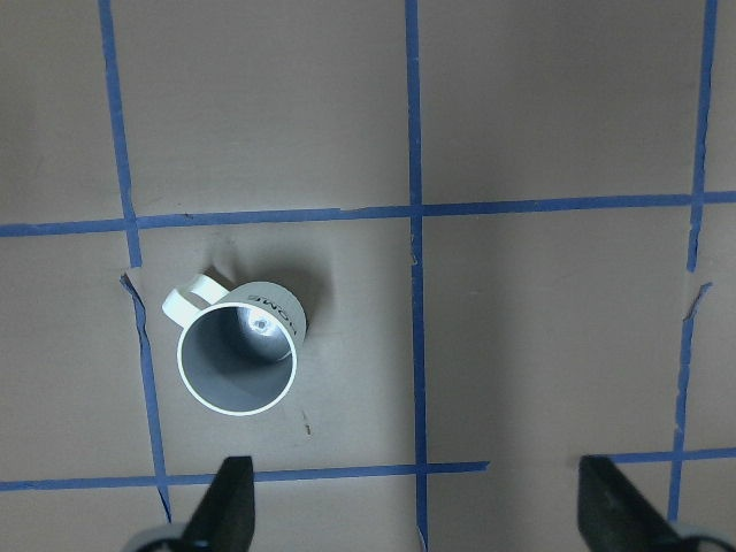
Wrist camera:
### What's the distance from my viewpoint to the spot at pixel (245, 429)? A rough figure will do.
484 mm.

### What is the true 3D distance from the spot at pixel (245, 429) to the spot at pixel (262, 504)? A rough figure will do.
76 mm.

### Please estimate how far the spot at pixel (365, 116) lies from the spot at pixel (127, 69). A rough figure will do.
193 mm.

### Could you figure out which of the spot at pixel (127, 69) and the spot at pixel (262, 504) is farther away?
The spot at pixel (262, 504).

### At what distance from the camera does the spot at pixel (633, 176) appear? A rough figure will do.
448 mm.

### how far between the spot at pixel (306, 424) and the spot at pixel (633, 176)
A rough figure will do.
356 mm.

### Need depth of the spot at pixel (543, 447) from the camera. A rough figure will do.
492 mm.

